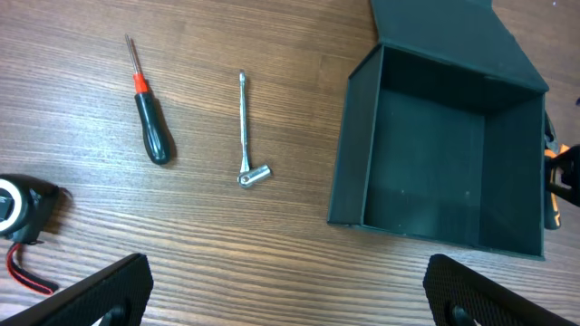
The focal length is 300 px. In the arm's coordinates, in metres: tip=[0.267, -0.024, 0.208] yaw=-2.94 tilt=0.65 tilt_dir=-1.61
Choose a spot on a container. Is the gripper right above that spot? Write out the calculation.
Container: pixel (353, 154)
Going straight down, the gripper lands at: (251, 229)
Error right in the picture ≈ 0.095 m
Error up in the picture ≈ 0.076 m
Picture right, in the arm's axes = (cos(yaw), sin(yaw)) = (cos(-2.94), sin(-2.94)) = (-0.980, -0.200)
Picture up, in the arm's axes = (-sin(yaw), cos(yaw)) = (0.200, -0.980)
Move = error right × picture right + error up × picture up = 0.095 × (-0.980, -0.200) + 0.076 × (0.200, -0.980) = (-0.078, -0.093) m
Goal = tip + move = (0.267, -0.024) + (-0.078, -0.093) = (0.189, -0.117) m
Length of the move = √((-0.078)² + (-0.093)²) = 0.121 m
Lined up (within 0.02 m)? 0.121 ≥ 0.02, so no
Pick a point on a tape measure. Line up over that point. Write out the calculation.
Tape measure: pixel (18, 204)
Going straight down, the gripper lands at: (251, 229)
Error right in the picture ≈ -0.196 m
Error up in the picture ≈ 0.022 m
Picture right, in the arm's axes = (cos(yaw), sin(yaw)) = (cos(-2.94), sin(-2.94)) = (-0.980, -0.200)
Picture up, in the arm's axes = (-sin(yaw), cos(yaw)) = (0.200, -0.980)
Move = error right × picture right + error up × picture up = -0.196 × (-0.980, -0.200) + 0.022 × (0.200, -0.980) = (0.196, 0.018) m
Goal = tip + move = (0.267, -0.024) + (0.196, 0.018) = (0.463, -0.006) m
Length of the move = √(0.196² + 0.018²) = 0.197 m
Lined up before moving (within 0.02 m)? 0.197 ≥ 0.02, so no
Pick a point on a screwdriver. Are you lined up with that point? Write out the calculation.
Screwdriver: pixel (149, 112)
Going straight down, the gripper lands at: (251, 229)
Error right in the picture ≈ -0.107 m
Error up in the picture ≈ 0.116 m
Picture right, in the arm's axes = (cos(yaw), sin(yaw)) = (cos(-2.94), sin(-2.94)) = (-0.980, -0.200)
Picture up, in the arm's axes = (-sin(yaw), cos(yaw)) = (0.200, -0.980)
Move = error right × picture right + error up × picture up = -0.107 × (-0.980, -0.200) + 0.116 × (0.200, -0.980) = (0.128, -0.092) m
Goal = tip + move = (0.267, -0.024) + (0.128, -0.092) = (0.395, -0.116) m
Length of the move = √(0.128² + (-0.092)²) = 0.158 m
Lined up (within 0.02 m)? 0.158 ≥ 0.02, so no
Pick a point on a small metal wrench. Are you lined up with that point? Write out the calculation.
Small metal wrench: pixel (243, 128)
Going straight down, the gripper lands at: (251, 229)
Error right in the picture ≈ -0.013 m
Error up in the picture ≈ 0.109 m
Picture right, in the arm's axes = (cos(yaw), sin(yaw)) = (cos(-2.94), sin(-2.94)) = (-0.980, -0.200)
Picture up, in the arm's axes = (-sin(yaw), cos(yaw)) = (0.200, -0.980)
Move = error right × picture right + error up × picture up = -0.013 × (-0.980, -0.200) + 0.109 × (0.200, -0.980) = (0.035, -0.104) m
Goal = tip + move = (0.267, -0.024) + (0.035, -0.104) = (0.302, -0.128) m
Length of the move = √(0.035² + (-0.104)²) = 0.110 m
Lined up (within 0.02 m)? 0.110 ≥ 0.02, so no
